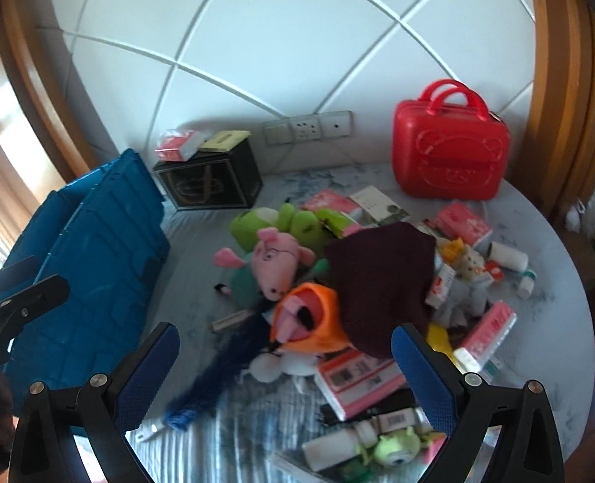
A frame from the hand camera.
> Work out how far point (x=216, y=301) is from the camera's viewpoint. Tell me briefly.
The camera sees point (x=216, y=301) at a depth of 49.8 cm.
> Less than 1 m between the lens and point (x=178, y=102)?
Yes.
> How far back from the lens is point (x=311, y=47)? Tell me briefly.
Relative to the camera, point (x=311, y=47) sits at a depth of 52.5 cm.
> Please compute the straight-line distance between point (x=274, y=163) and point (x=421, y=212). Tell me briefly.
The real-world distance between point (x=274, y=163) and point (x=421, y=212) is approximately 47.3 cm.
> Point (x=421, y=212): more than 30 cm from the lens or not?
Yes.
